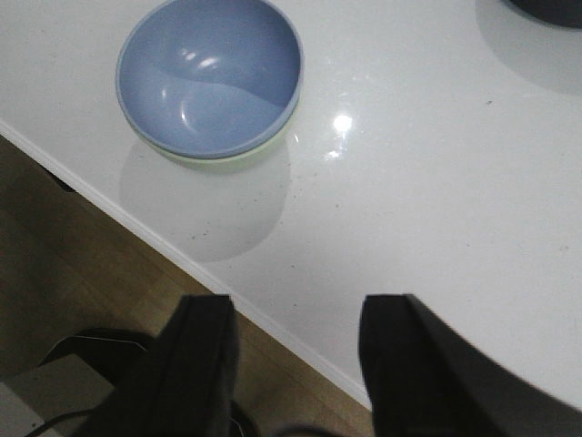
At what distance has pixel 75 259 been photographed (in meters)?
1.226

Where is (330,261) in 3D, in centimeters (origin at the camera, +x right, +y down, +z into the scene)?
(3.2, 4.1, 34.3)

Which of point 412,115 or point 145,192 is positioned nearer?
point 145,192

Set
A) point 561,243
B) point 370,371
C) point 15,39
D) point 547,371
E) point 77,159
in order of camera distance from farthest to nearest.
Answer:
point 15,39 > point 77,159 > point 561,243 > point 547,371 > point 370,371

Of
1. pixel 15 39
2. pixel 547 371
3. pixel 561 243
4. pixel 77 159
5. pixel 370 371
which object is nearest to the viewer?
pixel 370 371

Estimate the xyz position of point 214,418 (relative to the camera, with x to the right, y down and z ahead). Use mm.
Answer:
(-13, 36, 78)

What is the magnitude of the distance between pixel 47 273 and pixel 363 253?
112.5 centimetres

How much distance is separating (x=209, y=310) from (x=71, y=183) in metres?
0.316

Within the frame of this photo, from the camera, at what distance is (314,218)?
356 millimetres

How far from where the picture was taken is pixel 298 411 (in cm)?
101.1

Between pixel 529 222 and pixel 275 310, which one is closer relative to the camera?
pixel 275 310

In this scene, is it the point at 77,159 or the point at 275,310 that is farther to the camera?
the point at 77,159

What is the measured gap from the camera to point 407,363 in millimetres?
85

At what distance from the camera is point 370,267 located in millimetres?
341

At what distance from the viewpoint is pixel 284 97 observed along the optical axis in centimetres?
35.0

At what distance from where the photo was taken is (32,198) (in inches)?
50.84

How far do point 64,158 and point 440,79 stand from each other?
334 millimetres

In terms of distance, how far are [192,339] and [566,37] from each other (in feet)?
1.549

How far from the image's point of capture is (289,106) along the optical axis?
1.009 feet

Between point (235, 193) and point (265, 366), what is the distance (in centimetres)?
78.1

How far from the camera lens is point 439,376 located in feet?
0.266

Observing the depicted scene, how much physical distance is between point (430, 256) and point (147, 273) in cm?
99.4

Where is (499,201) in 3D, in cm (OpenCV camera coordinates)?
(16.9, -0.5, 36.0)
